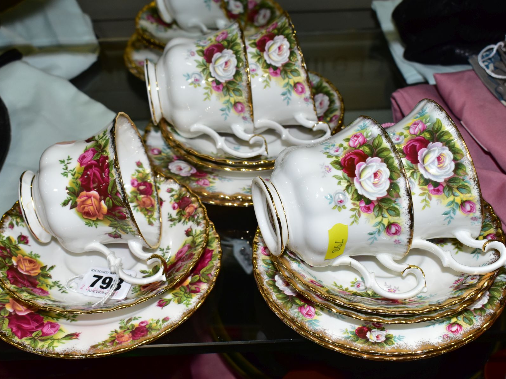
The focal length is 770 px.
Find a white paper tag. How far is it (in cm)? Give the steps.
Position in the image: (103, 283)
Edge pixels: (80, 282), (130, 285)
Apparent size = √((130 − 80)² + (285 − 282)²) = 50 px
Real size ≈ 2.9 cm
Depth = focal length × real size / apparent size = 770 × 2.9 / 50 = 44.7 cm
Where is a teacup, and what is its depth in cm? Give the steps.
Position in the image: (340, 204)
Edge pixels: (275, 170), (424, 277)
Apparent size = √((424 − 275)² + (277 − 170)²) = 183 px
Real size ≈ 9.4 cm
Depth = focal length × real size / apparent size = 770 × 9.4 / 183 = 39.6 cm
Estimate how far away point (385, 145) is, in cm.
38.8
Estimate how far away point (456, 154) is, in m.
0.40
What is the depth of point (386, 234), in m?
0.39
